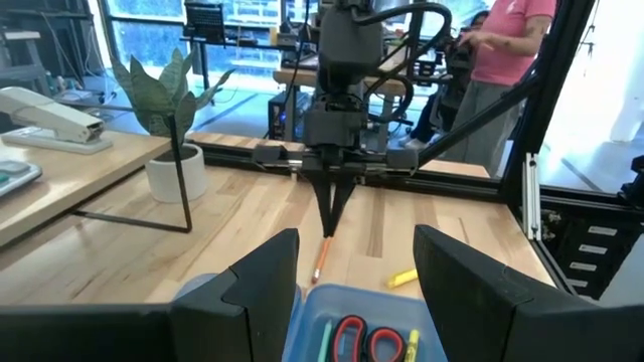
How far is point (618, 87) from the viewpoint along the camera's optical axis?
10.736 ft

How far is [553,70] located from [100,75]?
187.35 inches

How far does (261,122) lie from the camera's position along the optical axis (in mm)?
3390

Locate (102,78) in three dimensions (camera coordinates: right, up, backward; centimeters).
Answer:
(-273.1, 129.2, -394.9)

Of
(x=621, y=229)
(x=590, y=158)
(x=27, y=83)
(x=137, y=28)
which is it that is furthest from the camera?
(x=137, y=28)

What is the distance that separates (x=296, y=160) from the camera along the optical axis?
380 mm

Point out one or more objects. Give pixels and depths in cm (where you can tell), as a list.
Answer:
- orange pencil (321,259): 45.1 cm
- person (503,50)

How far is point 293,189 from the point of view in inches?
24.69

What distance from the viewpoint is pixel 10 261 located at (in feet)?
1.35

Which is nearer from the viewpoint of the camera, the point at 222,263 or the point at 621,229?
the point at 222,263

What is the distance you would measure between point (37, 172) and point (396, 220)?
46.8 centimetres

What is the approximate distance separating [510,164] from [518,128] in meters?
0.07

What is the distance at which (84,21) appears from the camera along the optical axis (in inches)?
144.45

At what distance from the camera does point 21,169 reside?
0.947 feet

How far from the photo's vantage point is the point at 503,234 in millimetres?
533

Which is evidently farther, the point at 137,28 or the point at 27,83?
the point at 137,28

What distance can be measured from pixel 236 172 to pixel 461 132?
0.44 meters

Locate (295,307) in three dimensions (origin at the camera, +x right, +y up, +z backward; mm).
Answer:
(-31, -127, -336)
